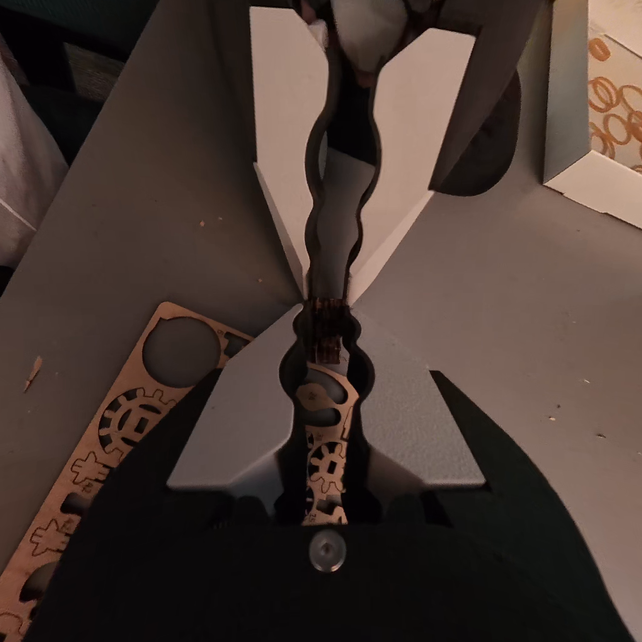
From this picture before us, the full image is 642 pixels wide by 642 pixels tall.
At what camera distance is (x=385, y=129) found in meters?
0.104

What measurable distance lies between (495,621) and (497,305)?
0.178 metres

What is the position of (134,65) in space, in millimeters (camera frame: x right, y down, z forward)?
(-95, -129, 168)

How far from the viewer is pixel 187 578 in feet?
0.151

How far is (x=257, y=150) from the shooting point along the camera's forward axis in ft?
0.381

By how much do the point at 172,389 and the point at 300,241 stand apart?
0.083 metres

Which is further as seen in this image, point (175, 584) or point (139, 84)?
point (139, 84)

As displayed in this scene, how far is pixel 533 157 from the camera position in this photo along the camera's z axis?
0.738ft

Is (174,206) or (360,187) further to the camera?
(360,187)

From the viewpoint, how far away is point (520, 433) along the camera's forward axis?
6.75 inches

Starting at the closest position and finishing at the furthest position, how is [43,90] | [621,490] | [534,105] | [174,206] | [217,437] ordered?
[217,437] → [174,206] → [621,490] → [534,105] → [43,90]

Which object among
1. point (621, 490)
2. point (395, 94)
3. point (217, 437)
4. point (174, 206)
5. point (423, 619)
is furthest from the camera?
point (621, 490)

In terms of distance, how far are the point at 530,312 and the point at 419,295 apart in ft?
0.256

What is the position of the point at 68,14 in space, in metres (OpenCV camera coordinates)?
(-0.210, -0.254, 0.279)

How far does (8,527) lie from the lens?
0.373 ft

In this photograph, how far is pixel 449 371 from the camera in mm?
170

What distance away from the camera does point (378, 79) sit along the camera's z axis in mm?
98

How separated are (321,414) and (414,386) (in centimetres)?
7.2

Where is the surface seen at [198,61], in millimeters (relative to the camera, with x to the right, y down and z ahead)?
(-66, -139, 177)

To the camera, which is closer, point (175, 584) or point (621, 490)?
point (175, 584)

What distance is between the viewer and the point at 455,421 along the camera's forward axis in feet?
0.247

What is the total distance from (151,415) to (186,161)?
4.85 inches

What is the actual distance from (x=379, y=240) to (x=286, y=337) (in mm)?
53
